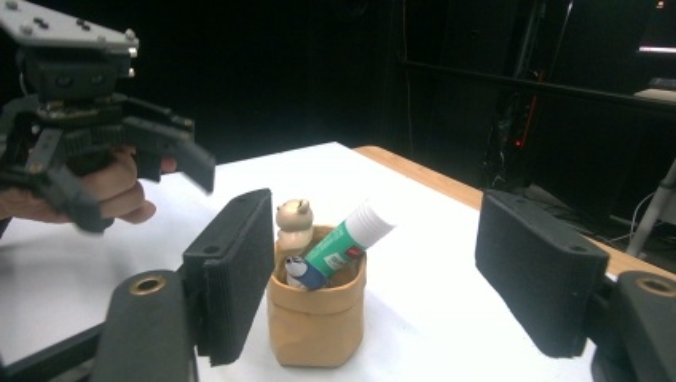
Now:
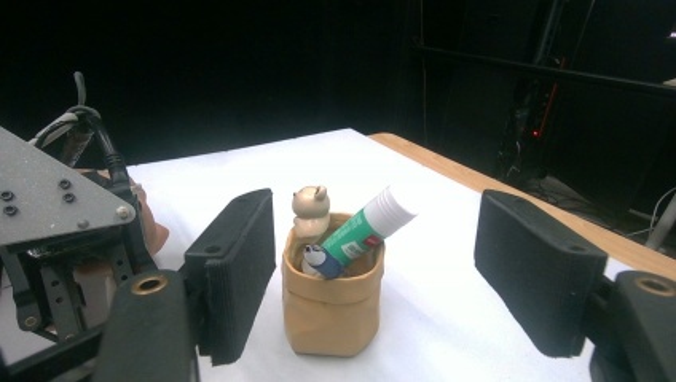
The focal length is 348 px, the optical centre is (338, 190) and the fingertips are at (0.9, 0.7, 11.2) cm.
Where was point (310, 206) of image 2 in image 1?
[293, 219]
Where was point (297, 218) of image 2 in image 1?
[281, 231]
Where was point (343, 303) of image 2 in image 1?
[326, 313]
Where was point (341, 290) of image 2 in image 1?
[324, 301]
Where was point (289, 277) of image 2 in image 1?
[273, 289]
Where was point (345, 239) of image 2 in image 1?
[327, 251]
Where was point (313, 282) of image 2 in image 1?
[296, 293]
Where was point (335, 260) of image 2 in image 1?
[317, 271]
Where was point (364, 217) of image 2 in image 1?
[345, 229]
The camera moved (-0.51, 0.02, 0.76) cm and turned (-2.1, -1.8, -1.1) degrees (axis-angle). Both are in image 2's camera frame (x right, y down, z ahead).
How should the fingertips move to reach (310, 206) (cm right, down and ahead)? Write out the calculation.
Match in image 1: (293, 219)
Lens distortion: small
Corrected for the turn = (293, 219) rotated by (2.1, 1.8, 1.1) degrees = (304, 205)
Parallax in x = 304 - 310 = -6 px, too small to triangulate
Depth by eye ≈ 23.7 cm
Right of the camera = (x - centre x) × depth / focal length = (310 - 338) × 23.7 / 348 = -1.9 cm
Down from the camera = (y - centre y) × depth / focal length = (206 - 190) × 23.7 / 348 = 1.1 cm
Offset = (right, down, depth) - fingertips = (-1.9, 1.1, 23.7) - (0.9, 0.7, 11.2) = (-2.8, 0.4, 12.5) cm
Would closing now pinch that exact spot? no
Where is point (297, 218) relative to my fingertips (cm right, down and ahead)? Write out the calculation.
Match in image 1: (281, 231)
Lens distortion: small
Corrected for the turn = (281, 231) rotated by (2.1, 1.8, 1.1) degrees = (292, 217)
Parallax in x = 292 - 297 = -5 px, too small to triangulate
Depth by eye ≈ 24.5 cm
Right of the camera = (x - centre x) × depth / focal length = (297 - 338) × 24.5 / 348 = -2.9 cm
Down from the camera = (y - centre y) × depth / focal length = (218 - 190) × 24.5 / 348 = 2.0 cm
Offset = (right, down, depth) - fingertips = (-2.9, 2.0, 24.5) - (0.9, 0.7, 11.2) = (-3.8, 1.3, 13.3) cm
Would closing now pinch that exact spot? no
